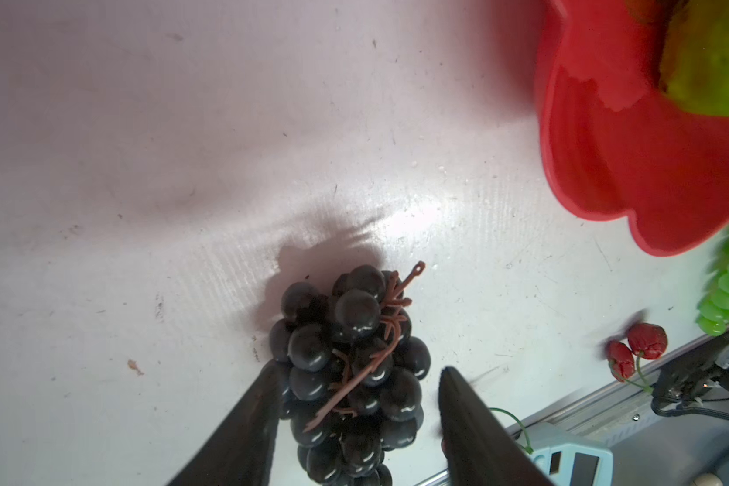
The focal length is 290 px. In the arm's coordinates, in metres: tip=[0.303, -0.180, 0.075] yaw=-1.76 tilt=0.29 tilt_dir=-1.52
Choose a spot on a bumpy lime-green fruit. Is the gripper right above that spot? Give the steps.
Bumpy lime-green fruit: pixel (695, 66)
Going straight down, the gripper lands at: (336, 326)
Error right in the image ≈ 0.175 m
Error up in the image ≈ 0.093 m
Image right, in the arm's axes = (cos(yaw), sin(yaw)) = (cos(-1.76), sin(-1.76)) = (-0.188, -0.982)
Image up, in the arm's axes = (-sin(yaw), cos(yaw)) = (0.982, -0.188)
Move = error right * image right + error up * image up = 0.175 * (-0.188, -0.982) + 0.093 * (0.982, -0.188) = (0.058, -0.189) m
New position = tip + move = (0.303, -0.180) + (0.058, -0.189) = (0.361, -0.369) m
Length of the move = sqrt(0.058^2 + (-0.189)^2) = 0.198 m
Lined up (within 0.02 m)? 0.198 >= 0.02, so no
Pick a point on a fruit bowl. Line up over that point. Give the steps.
Fruit bowl: pixel (649, 163)
Going straight down, the gripper lands at: (336, 326)
Error right in the image ≈ 0.179 m
Error up in the image ≈ 0.049 m
Image right, in the arm's axes = (cos(yaw), sin(yaw)) = (cos(-1.76), sin(-1.76)) = (-0.188, -0.982)
Image up, in the arm's axes = (-sin(yaw), cos(yaw)) = (0.982, -0.188)
Move = error right * image right + error up * image up = 0.179 * (-0.188, -0.982) + 0.049 * (0.982, -0.188) = (0.014, -0.185) m
New position = tip + move = (0.303, -0.180) + (0.014, -0.185) = (0.317, -0.365) m
Length of the move = sqrt(0.014^2 + (-0.185)^2) = 0.186 m
Lined up before moving (within 0.02 m)? 0.186 >= 0.02, so no
